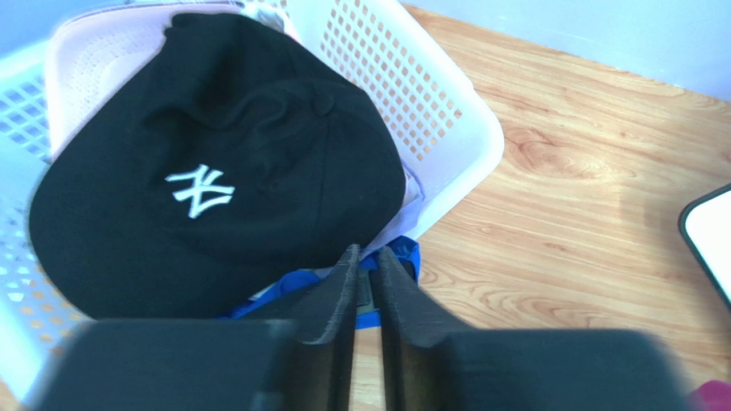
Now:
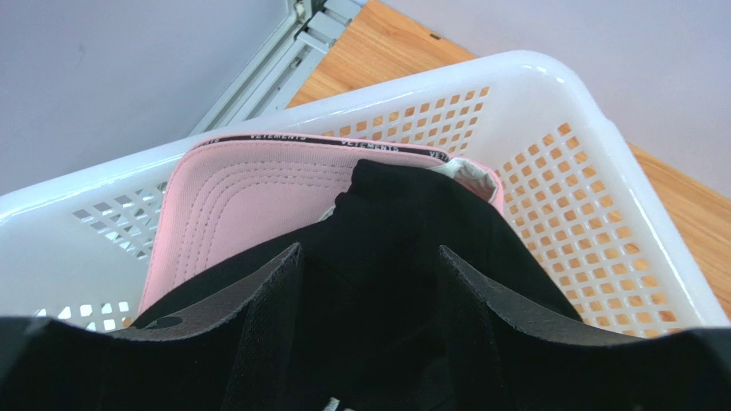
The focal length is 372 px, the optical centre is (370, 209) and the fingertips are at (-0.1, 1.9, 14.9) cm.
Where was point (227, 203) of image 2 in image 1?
[100, 80]
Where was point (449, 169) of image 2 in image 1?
[249, 13]
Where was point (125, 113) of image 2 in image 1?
out of view
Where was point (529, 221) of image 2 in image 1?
[344, 60]
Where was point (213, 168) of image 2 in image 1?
[77, 48]
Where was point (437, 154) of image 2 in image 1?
[235, 3]
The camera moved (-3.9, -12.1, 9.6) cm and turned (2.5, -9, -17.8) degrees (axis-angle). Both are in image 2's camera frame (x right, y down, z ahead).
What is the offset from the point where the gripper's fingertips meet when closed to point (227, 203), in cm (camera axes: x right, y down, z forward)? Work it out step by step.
Same point in image 1: (100, 80)
Lens distortion: small
With the camera's turn undone = (100, 80) rotated by (-2.5, 9, 17.8) degrees = (226, 48)
Shift in y = 48 - 203 = -155 px
Pixels from centre = 48 - 209 = -161 px
Depth = (focal length · move down - pixels from centre · move ahead) / shift = (372 · (-12.1) - (-161) · 9.6) / (-155) = (-4501.2 - (-1545.6)) / (-155) = -2955.6 / (-155) = 19.1 cm
Right of the camera = (x - centre x) · depth / focal length = (227 - 370) · 19.1 / 372 = -7.3 cm
Down from the camera = (y - centre y) · depth / focal length = (203 - 209) · 19.1 / 372 = -0.3 cm
Offset = (right, down, depth) - fingertips = (-7.3, -0.3, 19.1) - (-0.1, 1.9, 14.9) = (-7.2, -2.2, 4.2) cm
Between the fingers? no
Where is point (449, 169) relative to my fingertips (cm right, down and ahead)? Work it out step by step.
Same point in image 1: (249, 13)
Lens distortion: small
With the camera's turn undone = (249, 13) rotated by (-2.5, 9, 17.8) degrees = (371, 20)
Shift in y = 20 - 169 = -149 px
Pixels from centre = 20 - 209 = -189 px
Depth = (focal length · move down - pixels from centre · move ahead) / shift = (372 · (-12.1) - (-189) · 9.6) / (-149) = (-4501.2 - (-1814.4)) / (-149) = -2686.8 / (-149) = 18.0 cm
Right of the camera = (x - centre x) · depth / focal length = (449 - 370) · 18.0 / 372 = 3.8 cm
Down from the camera = (y - centre y) · depth / focal length = (169 - 209) · 18.0 / 372 = -1.9 cm
Offset = (right, down, depth) - fingertips = (3.8, -1.9, 18.0) - (-0.1, 1.9, 14.9) = (3.9, -3.8, 3.1) cm
Between the fingers? no
